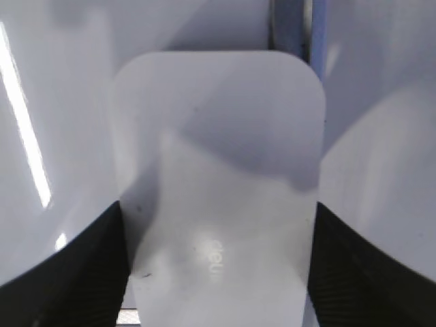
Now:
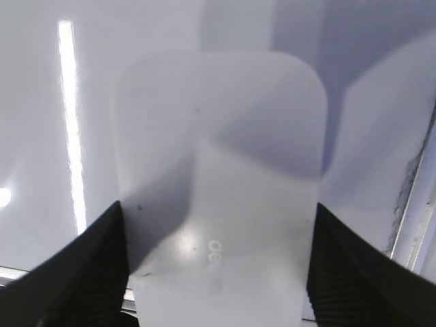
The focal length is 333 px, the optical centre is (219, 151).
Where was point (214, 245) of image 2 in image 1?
moved
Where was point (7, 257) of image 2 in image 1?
out of view
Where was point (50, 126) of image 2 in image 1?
out of view
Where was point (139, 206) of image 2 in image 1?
moved
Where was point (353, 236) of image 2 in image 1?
on the gripper
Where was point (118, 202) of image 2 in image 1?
on the gripper
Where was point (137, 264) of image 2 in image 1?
moved
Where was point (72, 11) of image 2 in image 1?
out of view
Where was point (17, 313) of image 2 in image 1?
on the gripper
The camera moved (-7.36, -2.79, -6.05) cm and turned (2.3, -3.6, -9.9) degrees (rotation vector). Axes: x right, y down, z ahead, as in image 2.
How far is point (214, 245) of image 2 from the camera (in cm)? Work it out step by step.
Match in image 1: it moved, so can't triangulate
Estimated depth ≈ 11.5 cm
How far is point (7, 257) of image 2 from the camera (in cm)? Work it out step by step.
Match in image 1: out of view, so can't triangulate
Estimated depth ≈ 26.9 cm
